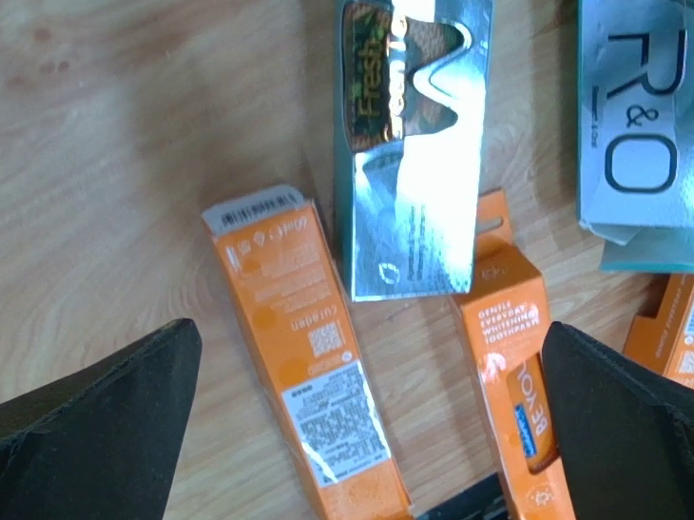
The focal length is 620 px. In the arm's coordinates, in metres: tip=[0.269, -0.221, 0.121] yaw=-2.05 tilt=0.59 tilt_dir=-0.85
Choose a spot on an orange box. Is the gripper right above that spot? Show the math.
Orange box: at (265, 228)
Spot straight below the gripper: (320, 243)
Error right in the image ≈ -0.019 m
Error up in the image ≈ 0.007 m
Image right, in the arm's axes = (cos(yaw), sin(yaw)) = (cos(-2.05), sin(-2.05)) = (-0.461, -0.887)
Image up, in the arm's axes = (-sin(yaw), cos(yaw)) = (0.887, -0.461)
Move = error right × image right + error up × image up = -0.019 × (-0.461, -0.887) + 0.007 × (0.887, -0.461) = (0.015, 0.014) m
New position = tip + move = (0.269, -0.221) + (0.015, 0.014) = (0.284, -0.207) m
Distance to move = √(0.015² + 0.014²) = 0.021 m
Lined up (within 0.02 m)? 0.021 ≥ 0.02, so no
